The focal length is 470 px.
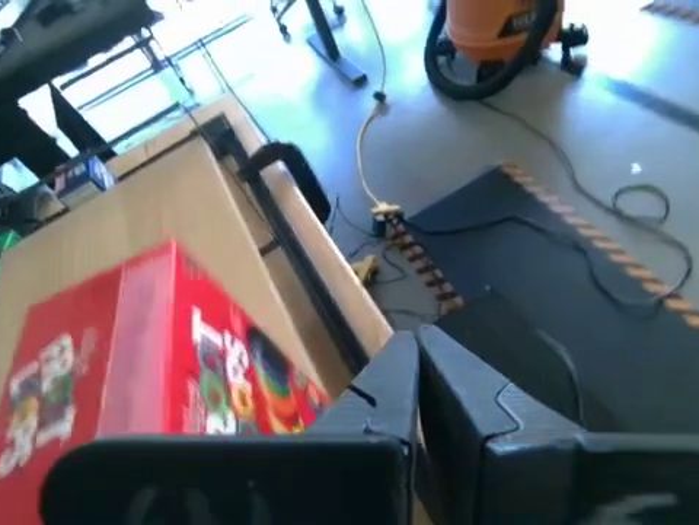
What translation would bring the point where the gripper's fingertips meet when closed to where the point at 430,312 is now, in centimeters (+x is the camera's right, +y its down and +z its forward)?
(22.4, 12.9, 128.0)

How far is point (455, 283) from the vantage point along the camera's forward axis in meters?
1.423

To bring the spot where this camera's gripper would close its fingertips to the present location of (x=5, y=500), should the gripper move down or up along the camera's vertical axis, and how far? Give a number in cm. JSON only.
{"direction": "down", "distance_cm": 3.2}

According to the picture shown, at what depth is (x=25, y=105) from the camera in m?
0.920

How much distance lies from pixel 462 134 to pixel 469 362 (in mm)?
1931

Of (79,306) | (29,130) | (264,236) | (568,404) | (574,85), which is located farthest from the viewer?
(574,85)

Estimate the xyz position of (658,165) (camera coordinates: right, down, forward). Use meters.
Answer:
(0.988, -0.309, 1.458)

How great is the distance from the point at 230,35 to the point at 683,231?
317.7 cm

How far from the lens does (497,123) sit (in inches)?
73.24

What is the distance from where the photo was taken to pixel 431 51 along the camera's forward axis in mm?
2204

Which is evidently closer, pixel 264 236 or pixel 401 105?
pixel 264 236

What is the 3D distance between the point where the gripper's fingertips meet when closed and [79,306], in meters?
0.094

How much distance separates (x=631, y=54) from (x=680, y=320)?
4.131 feet

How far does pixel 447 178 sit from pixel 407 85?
734mm

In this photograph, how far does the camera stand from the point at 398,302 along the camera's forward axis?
4.780 ft

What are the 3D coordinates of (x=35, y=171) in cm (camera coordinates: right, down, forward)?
(-62.5, -18.1, 96.8)

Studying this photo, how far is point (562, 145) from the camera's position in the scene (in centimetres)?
165.9

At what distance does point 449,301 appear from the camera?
1392 mm

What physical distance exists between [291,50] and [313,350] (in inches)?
114.82

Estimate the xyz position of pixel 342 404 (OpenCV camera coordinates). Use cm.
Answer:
(-0.1, 2.0, 6.8)

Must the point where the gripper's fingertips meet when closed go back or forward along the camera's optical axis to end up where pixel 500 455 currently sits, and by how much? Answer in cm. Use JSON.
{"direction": "back", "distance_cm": 5.5}

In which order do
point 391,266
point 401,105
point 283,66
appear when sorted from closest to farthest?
1. point 391,266
2. point 401,105
3. point 283,66

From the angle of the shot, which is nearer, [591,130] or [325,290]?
[325,290]

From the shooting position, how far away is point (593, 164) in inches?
61.27

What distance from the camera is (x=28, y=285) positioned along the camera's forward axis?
0.367 metres

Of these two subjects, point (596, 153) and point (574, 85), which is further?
point (574, 85)

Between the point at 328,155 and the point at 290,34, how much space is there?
55.24 inches
